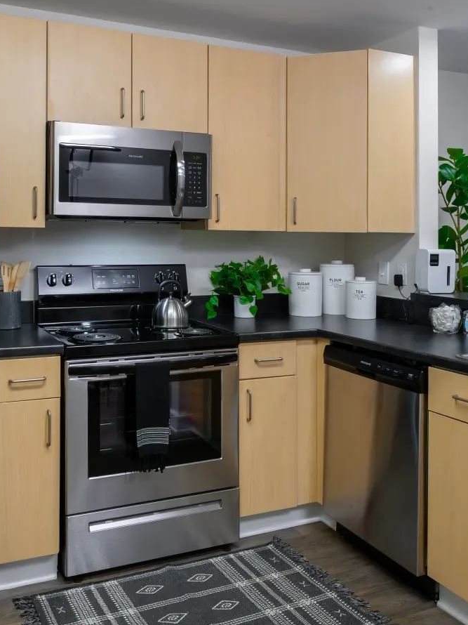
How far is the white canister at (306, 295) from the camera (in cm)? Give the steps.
Opposite edges: (304, 268), (304, 316)
True size ≈ 24.1 cm
Size in pixels = 316 - 268 = 48 px
Focal length ≈ 680 px
Depth = focal length * true size / size in pixels = 680 * 24.1 / 48 = 341.4 cm
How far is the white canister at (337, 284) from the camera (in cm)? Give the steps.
Opposite edges: (336, 260), (336, 315)
True size ≈ 27.8 cm
Size in pixels = 315 - 260 = 55 px
Depth = focal length * true size / size in pixels = 680 * 27.8 / 55 = 343.7 cm
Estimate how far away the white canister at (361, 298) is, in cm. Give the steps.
Opposite edges: (361, 277), (361, 319)
True size ≈ 20.7 cm
Size in pixels = 319 - 277 = 42 px
Depth = focal length * true size / size in pixels = 680 * 20.7 / 42 = 335.1 cm
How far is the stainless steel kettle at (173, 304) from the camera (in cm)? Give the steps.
Opposite edges: (171, 279), (171, 329)
True size ≈ 22.0 cm
Size in pixels = 329 - 279 = 50 px
Depth = focal length * true size / size in pixels = 680 * 22.0 / 50 = 299.2 cm
